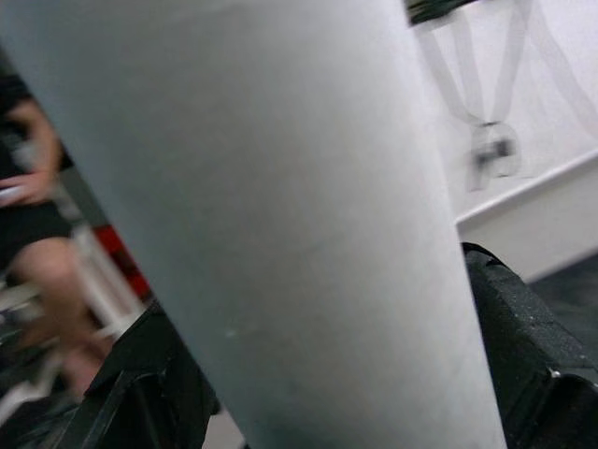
Operator: Need the farther of the spot at pixel x=147, y=400 and the spot at pixel x=111, y=25 from the camera. Format: JSON
Robot: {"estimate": "spot at pixel x=147, y=400"}
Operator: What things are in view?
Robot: A large pale grey cylinder-like object, black gripper fingers, a seated person in dark clothes, something red, and a white surface with a blurry clear and dark item on it.
Operator: Depth reading at the pale leg at pixel x=281, y=235? Give it in centimeters. Format: JSON
Robot: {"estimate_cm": 4.7}
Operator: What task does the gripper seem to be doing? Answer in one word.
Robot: Grasping
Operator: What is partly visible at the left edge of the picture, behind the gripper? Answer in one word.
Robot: Person
